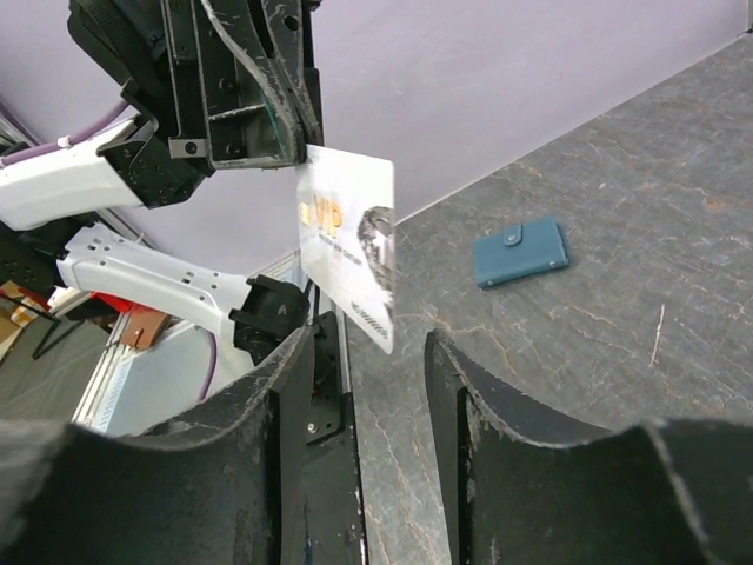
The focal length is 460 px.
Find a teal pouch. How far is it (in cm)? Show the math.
Location: (530, 247)
Opposite edges: (474, 262), (562, 239)
Size in pixels = sqrt((562 - 474)^2 + (262 - 239)^2) = 91 px
Real size ≈ 10.3 cm
Depth = focal length * real size / size in pixels = 460 * 10.3 / 91 = 52.1 cm
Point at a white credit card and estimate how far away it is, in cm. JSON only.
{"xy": [346, 188], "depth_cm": 14.2}
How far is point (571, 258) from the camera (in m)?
0.517
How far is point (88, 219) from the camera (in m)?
0.497
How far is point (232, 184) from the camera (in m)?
0.757
